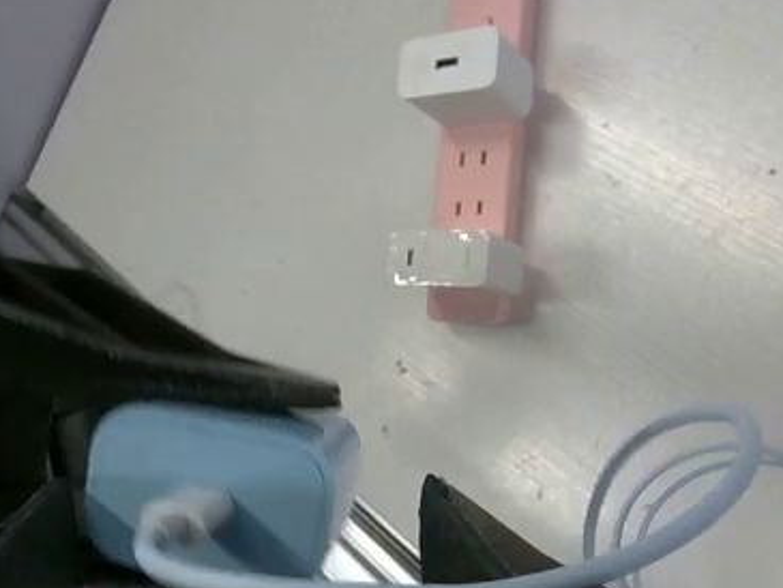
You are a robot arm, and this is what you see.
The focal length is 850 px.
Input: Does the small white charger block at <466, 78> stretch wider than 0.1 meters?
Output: No
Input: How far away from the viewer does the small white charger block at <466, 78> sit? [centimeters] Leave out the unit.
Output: 42.1
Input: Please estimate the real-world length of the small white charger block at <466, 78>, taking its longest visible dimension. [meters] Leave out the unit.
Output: 0.073
